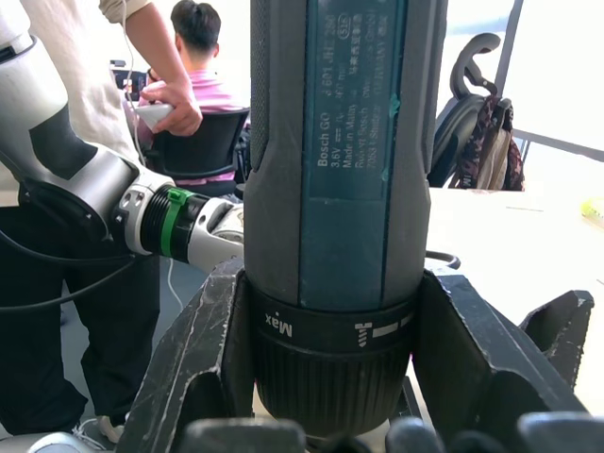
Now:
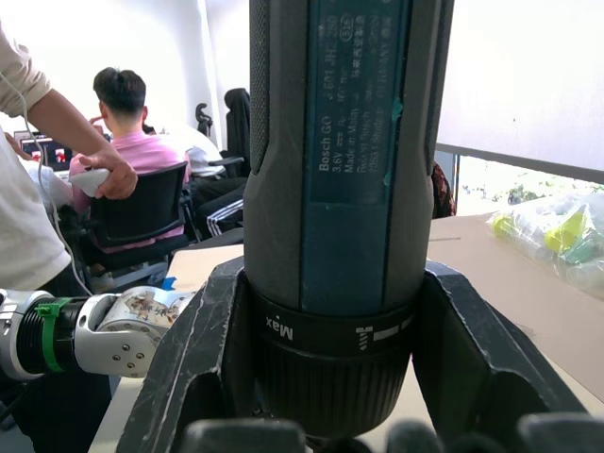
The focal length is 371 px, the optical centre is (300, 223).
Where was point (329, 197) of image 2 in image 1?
moved
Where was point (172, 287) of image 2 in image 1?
hidden
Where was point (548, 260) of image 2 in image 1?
out of view
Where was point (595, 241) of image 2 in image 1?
out of view
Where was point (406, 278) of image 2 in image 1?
on the gripper
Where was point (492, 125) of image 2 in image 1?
[579, 112]
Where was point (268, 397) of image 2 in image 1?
on the gripper
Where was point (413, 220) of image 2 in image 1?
on the gripper
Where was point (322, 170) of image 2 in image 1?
moved
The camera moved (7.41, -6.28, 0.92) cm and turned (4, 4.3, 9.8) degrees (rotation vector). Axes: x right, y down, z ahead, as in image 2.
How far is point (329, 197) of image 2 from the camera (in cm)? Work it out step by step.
Same point in image 1: it moved, so can't triangulate
Depth by eye ≈ 6.2 cm
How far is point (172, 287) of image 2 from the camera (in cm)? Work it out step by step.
Same point in image 1: hidden, so can't triangulate
Depth by eye ≈ 52.4 cm
